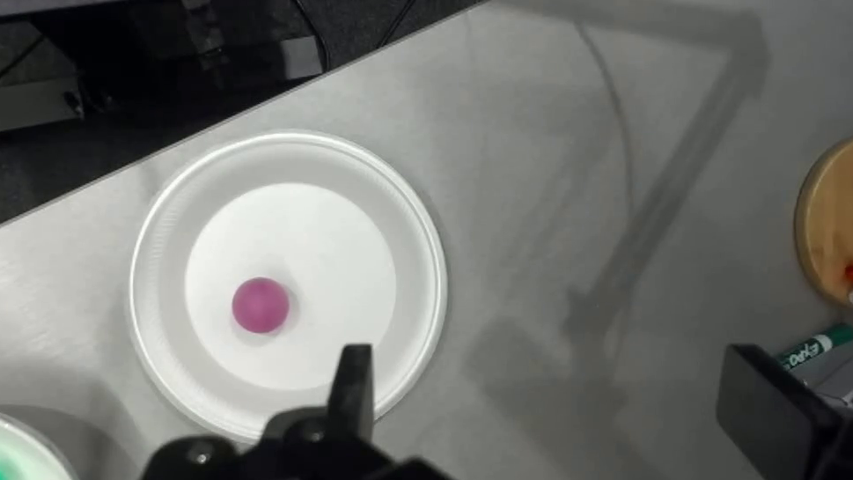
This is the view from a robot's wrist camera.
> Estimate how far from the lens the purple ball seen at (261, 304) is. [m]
It's about 0.439 m away.
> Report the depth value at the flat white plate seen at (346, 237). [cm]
The camera is 48.0 cm from the flat white plate seen at (346, 237).
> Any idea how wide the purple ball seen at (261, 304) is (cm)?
3.9 cm
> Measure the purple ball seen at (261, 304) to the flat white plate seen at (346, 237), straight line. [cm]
About 8.3 cm, straight-line.
